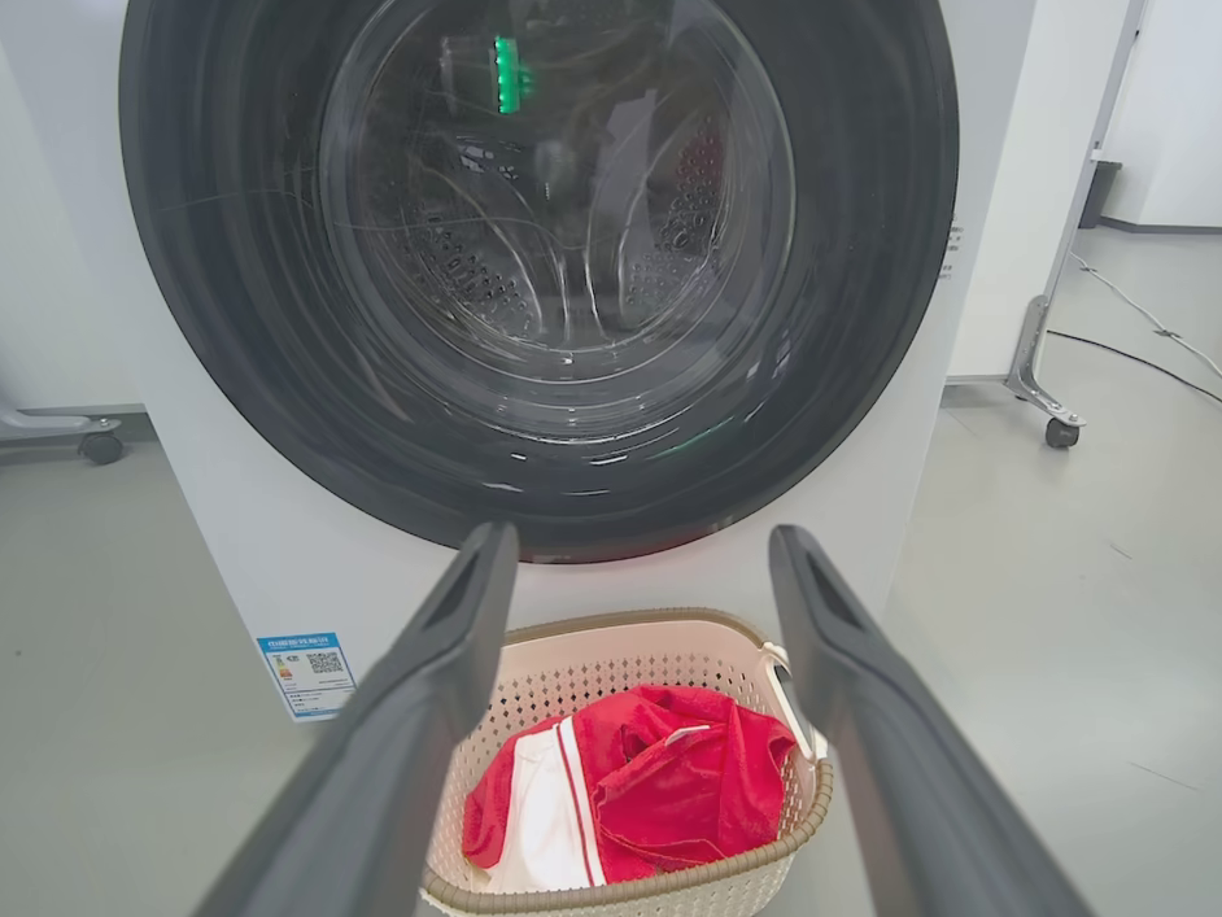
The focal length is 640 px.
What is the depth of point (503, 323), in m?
0.461
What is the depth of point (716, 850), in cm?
43.1
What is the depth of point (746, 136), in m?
0.397
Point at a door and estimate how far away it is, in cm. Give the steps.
Location: (212, 306)
Edges: (155, 273), (935, 273)
Size in pixels = 935 - 155 = 780 px
Physical size: about 45.6 cm
Distance from the camera = focal length * physical size / size in pixels = 640 * 45.6 / 780 = 37.4 cm
